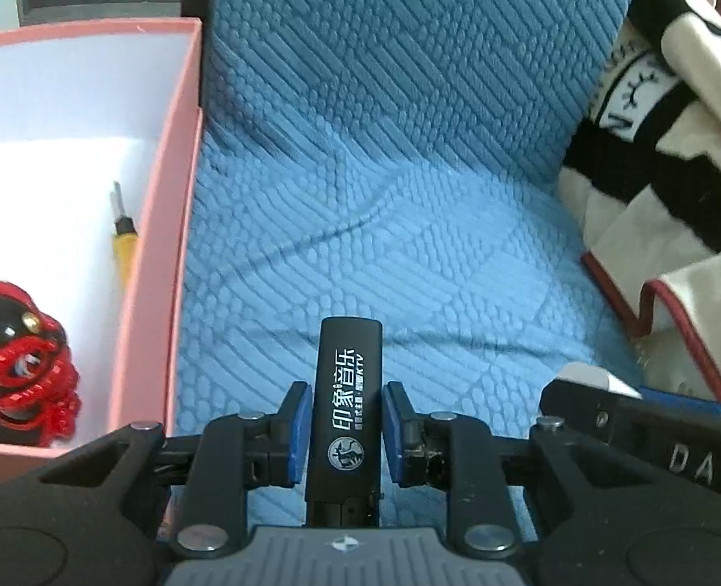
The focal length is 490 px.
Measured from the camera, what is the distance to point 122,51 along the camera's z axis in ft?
1.12

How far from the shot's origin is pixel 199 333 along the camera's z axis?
0.31m

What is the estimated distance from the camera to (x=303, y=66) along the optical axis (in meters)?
0.40

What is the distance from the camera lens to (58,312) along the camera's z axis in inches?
11.34

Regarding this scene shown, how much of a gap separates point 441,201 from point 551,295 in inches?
5.33

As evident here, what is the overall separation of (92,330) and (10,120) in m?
0.26

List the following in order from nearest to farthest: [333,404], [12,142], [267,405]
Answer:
[333,404], [267,405], [12,142]

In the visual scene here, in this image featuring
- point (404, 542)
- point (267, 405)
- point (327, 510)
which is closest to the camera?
point (404, 542)

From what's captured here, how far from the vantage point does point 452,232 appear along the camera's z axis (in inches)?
16.76

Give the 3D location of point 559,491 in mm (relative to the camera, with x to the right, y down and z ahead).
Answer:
(34, 34, 74)

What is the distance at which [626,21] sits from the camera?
1.504 ft

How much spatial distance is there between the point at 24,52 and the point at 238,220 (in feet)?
0.83

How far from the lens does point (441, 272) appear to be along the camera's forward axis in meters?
0.39

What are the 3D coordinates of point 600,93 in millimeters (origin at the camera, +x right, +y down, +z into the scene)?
(257, -211, 446)

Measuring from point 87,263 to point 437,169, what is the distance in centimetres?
33.8

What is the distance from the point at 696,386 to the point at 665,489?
319mm

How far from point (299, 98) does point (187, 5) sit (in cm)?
13.5

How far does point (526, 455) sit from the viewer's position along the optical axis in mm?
92

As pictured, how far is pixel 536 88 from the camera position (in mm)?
429

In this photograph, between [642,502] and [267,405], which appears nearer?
[642,502]

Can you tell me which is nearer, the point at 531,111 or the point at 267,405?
the point at 267,405

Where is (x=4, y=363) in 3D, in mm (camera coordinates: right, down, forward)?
(-163, 33, 180)
